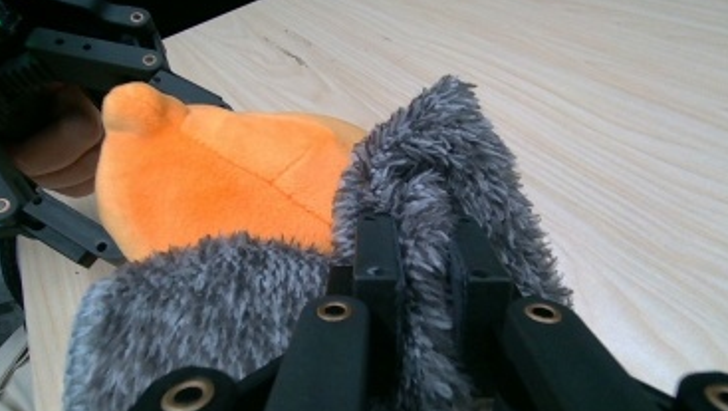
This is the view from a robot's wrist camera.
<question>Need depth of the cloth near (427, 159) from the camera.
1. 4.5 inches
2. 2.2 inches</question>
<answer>1. 4.5 inches</answer>
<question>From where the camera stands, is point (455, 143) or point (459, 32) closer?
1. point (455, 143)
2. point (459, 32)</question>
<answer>1. point (455, 143)</answer>
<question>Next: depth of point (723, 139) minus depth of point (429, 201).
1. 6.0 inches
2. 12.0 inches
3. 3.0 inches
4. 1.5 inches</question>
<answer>1. 6.0 inches</answer>
